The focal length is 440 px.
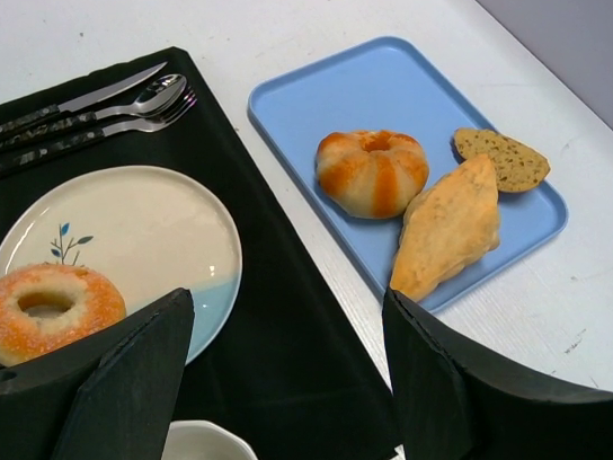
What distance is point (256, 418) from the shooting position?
323 millimetres

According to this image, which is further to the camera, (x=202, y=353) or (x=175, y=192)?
(x=175, y=192)

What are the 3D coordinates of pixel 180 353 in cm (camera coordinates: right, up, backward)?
(-3.8, -3.8, -13.2)

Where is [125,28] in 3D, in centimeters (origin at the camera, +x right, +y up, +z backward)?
(-21.9, 24.3, -54.1)

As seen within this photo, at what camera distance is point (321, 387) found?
33.6 centimetres

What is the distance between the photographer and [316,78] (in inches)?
20.28

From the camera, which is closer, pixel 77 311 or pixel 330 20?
pixel 77 311

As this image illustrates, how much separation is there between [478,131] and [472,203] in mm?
128

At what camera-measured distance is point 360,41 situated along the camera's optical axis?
1.821 feet

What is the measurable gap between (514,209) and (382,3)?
1.095 ft

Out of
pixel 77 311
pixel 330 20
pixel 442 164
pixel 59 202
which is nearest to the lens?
pixel 77 311

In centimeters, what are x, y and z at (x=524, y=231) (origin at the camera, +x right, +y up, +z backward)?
(21.3, -0.2, -43.0)

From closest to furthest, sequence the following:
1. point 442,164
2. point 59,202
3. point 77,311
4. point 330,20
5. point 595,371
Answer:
point 77,311 → point 595,371 → point 59,202 → point 442,164 → point 330,20

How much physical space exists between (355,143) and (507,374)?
1.236 feet

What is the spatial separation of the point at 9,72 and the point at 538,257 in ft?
1.94

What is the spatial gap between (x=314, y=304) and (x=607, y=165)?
1.202 ft

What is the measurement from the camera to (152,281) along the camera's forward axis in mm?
369

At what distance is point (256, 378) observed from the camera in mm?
337

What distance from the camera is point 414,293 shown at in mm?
359

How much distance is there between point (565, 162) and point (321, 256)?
29.3cm

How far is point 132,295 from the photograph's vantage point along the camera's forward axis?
361 millimetres

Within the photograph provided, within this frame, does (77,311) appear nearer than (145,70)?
Yes

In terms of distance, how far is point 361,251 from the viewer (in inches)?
16.09
